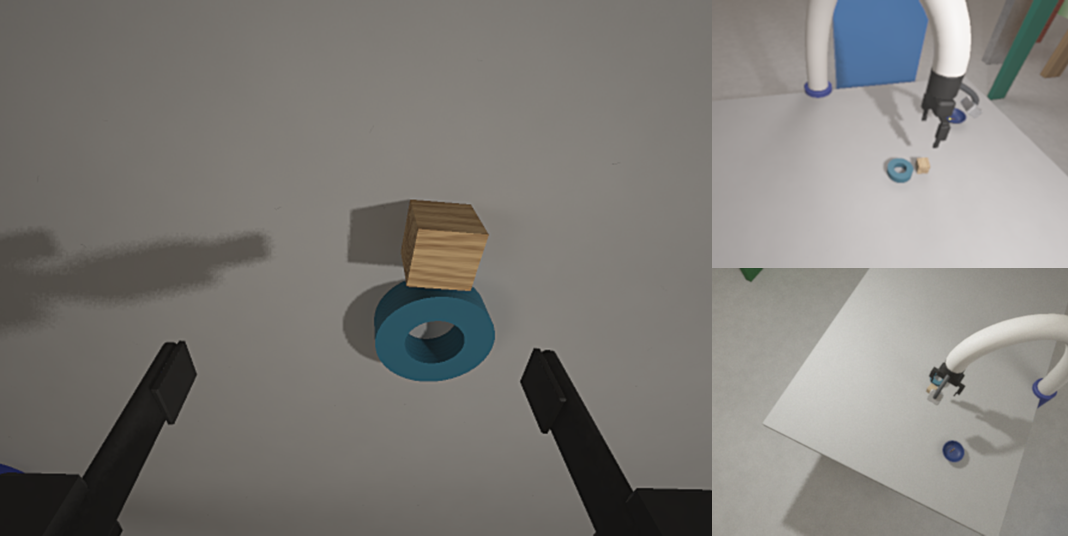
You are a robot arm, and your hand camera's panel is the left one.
[INFO] lens-to-point column 10, row 150 distance (centimetres): 16
[INFO] dist the cube near column 442, row 245 to point column 408, row 398 (centimetres): 14
[INFO] depth margin point column 50, row 281 over point column 588, row 38 (centimetres): 7
[INFO] distance from camera to the cube near column 442, row 245 (centimetres): 15
[INFO] point column 104, row 15 → point column 141, row 118 length (centimetres): 4
[INFO] point column 10, row 150 ↔ point column 50, row 281 distance (centimetres): 7
